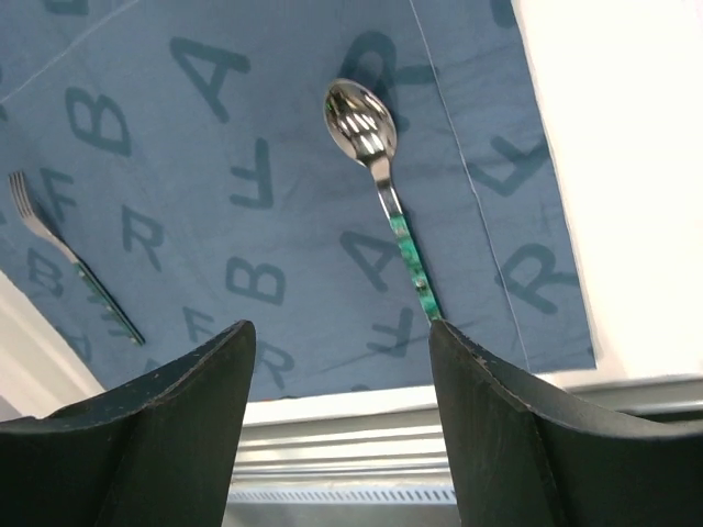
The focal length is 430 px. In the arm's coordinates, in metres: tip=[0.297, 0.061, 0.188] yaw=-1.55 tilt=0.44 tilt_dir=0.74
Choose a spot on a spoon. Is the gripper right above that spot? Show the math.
Spoon: pixel (359, 121)
Spot straight below the gripper: (419, 171)
Gap right in the image ≈ -0.035 m
Gap up in the image ≈ 0.036 m
Image right, in the arm's axes = (cos(yaw), sin(yaw)) = (cos(-1.55), sin(-1.55)) = (0.021, -1.000)
Image up, in the arm's axes = (-sin(yaw), cos(yaw)) = (1.000, 0.021)
Move = gap right × image right + gap up × image up = -0.035 × (0.021, -1.000) + 0.036 × (1.000, 0.021) = (0.035, 0.036) m
Goal = tip + move = (0.297, 0.061) + (0.035, 0.036) = (0.332, 0.097) m
Distance to move = √(0.035² + 0.036²) = 0.050 m
Lined up (within 0.02 m)? 0.050 ≥ 0.02, so no
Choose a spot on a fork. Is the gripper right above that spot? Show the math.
Fork: pixel (30, 213)
Spot straight below the gripper: (419, 171)
Gap right in the image ≈ -0.375 m
Gap up in the image ≈ -0.081 m
Image right, in the arm's axes = (cos(yaw), sin(yaw)) = (cos(-1.55), sin(-1.55)) = (0.021, -1.000)
Image up, in the arm's axes = (-sin(yaw), cos(yaw)) = (1.000, 0.021)
Move = gap right × image right + gap up × image up = -0.375 × (0.021, -1.000) + (-0.081) × (1.000, 0.021) = (-0.089, 0.373) m
Goal = tip + move = (0.297, 0.061) + (-0.089, 0.373) = (0.208, 0.434) m
Distance to move = √((-0.089)² + 0.373²) = 0.383 m
Lined up (within 0.02 m)? 0.383 ≥ 0.02, so no
